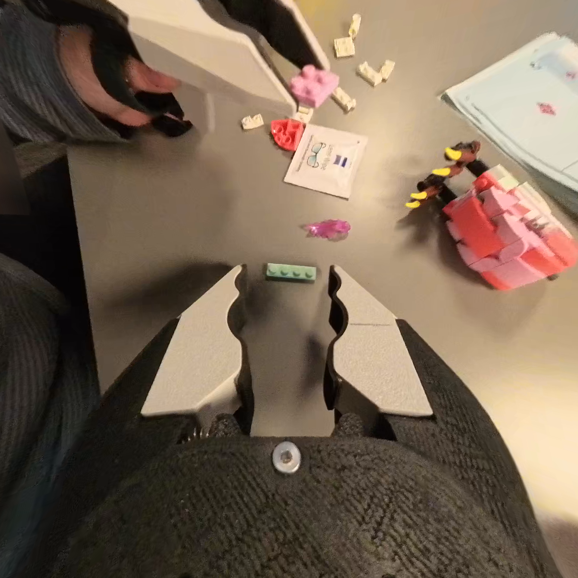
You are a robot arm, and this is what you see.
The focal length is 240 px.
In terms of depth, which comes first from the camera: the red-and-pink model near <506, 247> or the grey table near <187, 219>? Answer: The red-and-pink model sits closer.
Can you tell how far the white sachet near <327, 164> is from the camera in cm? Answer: 18.1 cm or so.
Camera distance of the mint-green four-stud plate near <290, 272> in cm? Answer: Its depth is about 15.9 cm.
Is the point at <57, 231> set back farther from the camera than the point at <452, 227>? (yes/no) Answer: yes
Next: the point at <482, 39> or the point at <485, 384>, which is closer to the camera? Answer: The point at <485, 384> is nearer.
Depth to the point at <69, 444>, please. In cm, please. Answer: I'd estimate 16.8 cm.
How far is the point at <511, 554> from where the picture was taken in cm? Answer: The depth is 4.0 cm.
